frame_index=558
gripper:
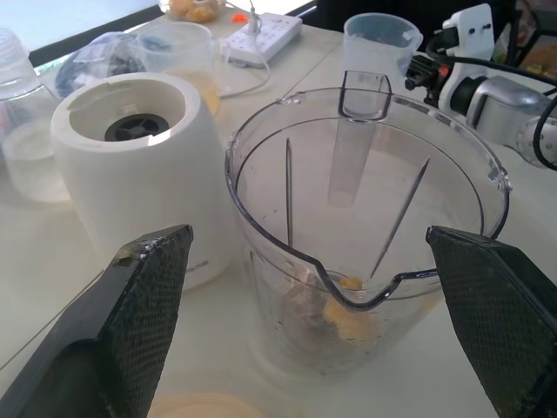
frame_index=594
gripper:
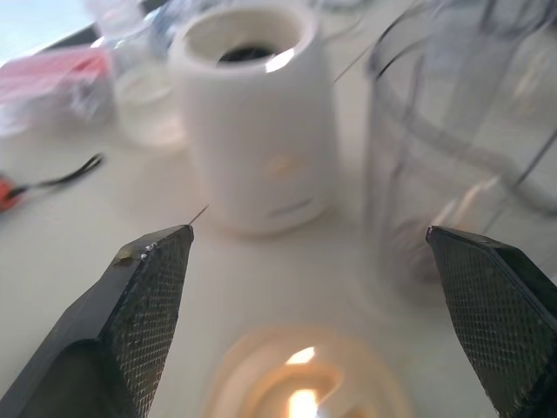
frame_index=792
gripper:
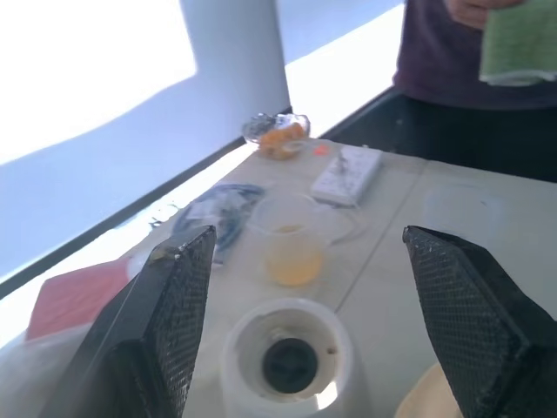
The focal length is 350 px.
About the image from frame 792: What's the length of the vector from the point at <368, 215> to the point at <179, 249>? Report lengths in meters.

0.536 metres

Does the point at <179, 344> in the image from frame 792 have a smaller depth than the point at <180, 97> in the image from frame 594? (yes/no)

yes

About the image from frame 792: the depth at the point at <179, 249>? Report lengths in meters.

0.080 metres

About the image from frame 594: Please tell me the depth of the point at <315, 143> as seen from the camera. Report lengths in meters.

0.250 metres

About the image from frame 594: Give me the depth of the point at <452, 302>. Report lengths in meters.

0.089 metres

